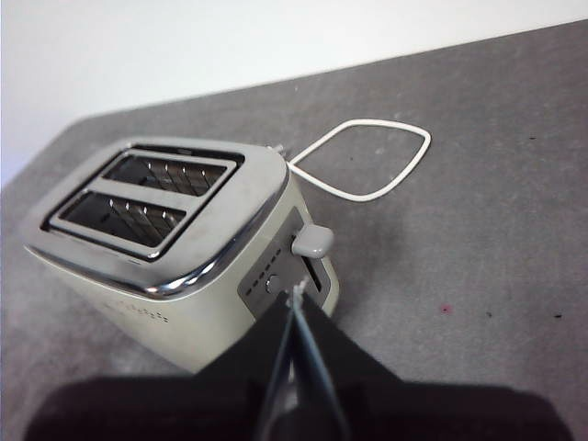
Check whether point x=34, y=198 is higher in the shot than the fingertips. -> Yes.
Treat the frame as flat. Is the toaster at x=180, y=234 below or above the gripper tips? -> Above.
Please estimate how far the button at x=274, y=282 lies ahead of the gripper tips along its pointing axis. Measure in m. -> Approx. 0.155 m.
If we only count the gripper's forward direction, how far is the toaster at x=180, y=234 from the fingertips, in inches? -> Approx. 5.9 in.
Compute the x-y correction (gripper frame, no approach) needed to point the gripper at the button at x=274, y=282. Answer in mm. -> Left 20 mm; down 83 mm.
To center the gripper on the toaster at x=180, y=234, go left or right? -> Left.
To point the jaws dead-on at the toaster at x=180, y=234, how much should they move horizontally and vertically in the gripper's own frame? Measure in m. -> Left 0.084 m; down 0.043 m.
